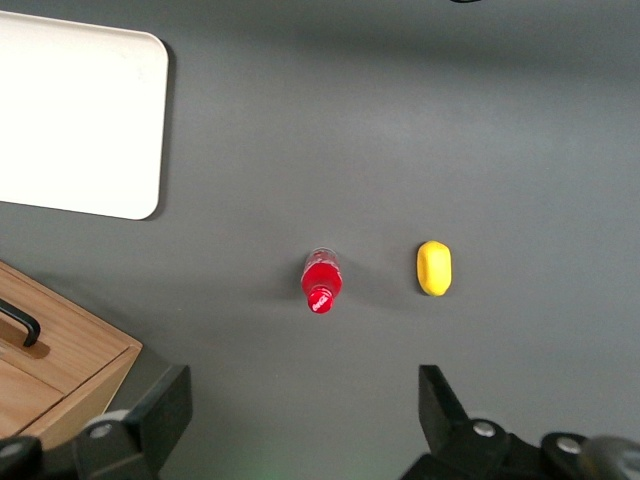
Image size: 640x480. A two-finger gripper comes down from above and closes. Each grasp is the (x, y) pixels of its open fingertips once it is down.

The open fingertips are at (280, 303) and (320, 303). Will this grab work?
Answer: No

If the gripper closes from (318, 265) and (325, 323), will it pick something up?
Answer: Yes

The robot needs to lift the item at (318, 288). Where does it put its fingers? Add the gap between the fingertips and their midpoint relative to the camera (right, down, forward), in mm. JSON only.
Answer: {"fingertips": [[301, 292], [341, 293]], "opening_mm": 44, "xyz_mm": [-3, 58, 427]}

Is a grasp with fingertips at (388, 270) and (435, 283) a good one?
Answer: No

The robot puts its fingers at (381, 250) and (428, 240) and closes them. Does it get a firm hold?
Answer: No

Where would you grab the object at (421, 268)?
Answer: [[410, 267], [452, 267]]

